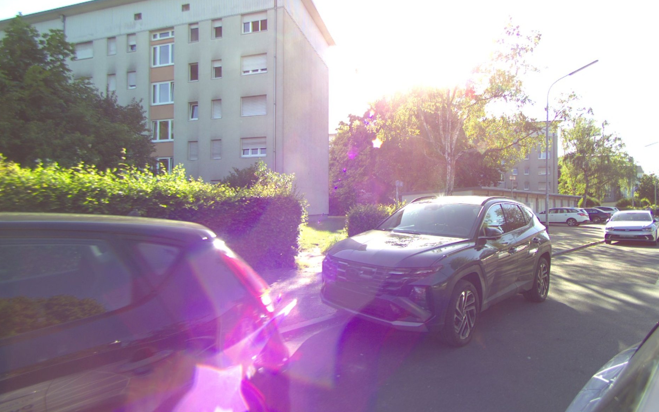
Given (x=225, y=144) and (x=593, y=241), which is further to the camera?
(x=225, y=144)

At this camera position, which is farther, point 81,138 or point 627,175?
point 627,175

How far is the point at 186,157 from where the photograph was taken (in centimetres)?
2411

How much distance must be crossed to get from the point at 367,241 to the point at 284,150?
18.6 m

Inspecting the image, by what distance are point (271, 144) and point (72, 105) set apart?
41.5 feet

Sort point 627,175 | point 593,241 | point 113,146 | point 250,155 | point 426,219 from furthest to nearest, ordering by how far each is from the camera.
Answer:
point 627,175 > point 250,155 > point 593,241 > point 113,146 > point 426,219

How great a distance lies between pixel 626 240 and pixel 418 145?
1716cm

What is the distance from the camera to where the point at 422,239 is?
4.09m

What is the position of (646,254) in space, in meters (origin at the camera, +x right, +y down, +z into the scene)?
(9.90, 1.45, 11.06)

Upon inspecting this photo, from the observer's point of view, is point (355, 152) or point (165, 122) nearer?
point (165, 122)

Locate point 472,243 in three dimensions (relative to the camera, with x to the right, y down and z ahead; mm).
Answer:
(1652, 414, 4075)

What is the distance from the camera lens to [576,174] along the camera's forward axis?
64.3m

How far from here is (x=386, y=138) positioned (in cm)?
2774

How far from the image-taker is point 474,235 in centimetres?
416

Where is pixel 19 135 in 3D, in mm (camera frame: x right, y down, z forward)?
(-7944, -1729, 8812)

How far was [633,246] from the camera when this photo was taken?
521 inches

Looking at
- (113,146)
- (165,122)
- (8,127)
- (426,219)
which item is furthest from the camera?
(165,122)

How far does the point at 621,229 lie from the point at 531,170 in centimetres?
5459

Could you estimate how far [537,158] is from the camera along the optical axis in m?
63.1

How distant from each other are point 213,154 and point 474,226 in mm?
21856

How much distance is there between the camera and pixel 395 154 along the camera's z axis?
33.0m

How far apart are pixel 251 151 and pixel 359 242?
74.7 feet

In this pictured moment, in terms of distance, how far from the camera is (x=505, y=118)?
23624 mm
